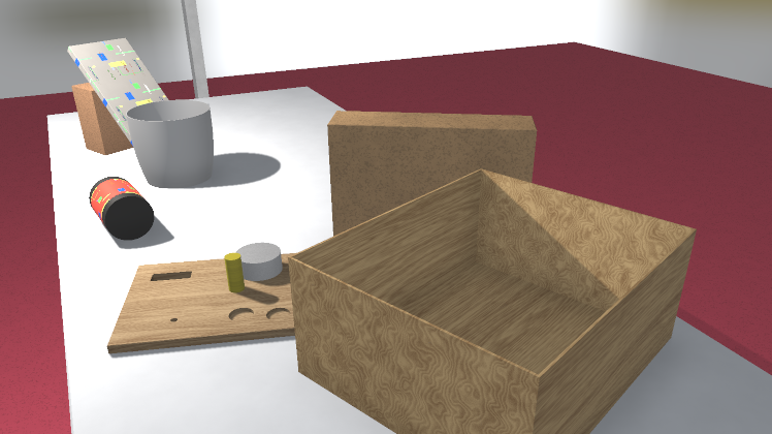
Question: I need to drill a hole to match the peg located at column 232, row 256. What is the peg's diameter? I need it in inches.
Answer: 0.7 inches.

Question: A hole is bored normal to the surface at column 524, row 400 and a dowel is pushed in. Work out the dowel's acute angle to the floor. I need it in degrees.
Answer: 0 deg.

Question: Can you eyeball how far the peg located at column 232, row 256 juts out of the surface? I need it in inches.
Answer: 1.6 inches.

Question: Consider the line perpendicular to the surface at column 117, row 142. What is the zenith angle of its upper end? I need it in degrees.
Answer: 90 deg.

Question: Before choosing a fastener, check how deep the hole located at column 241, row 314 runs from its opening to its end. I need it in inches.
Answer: 0.2 inches.

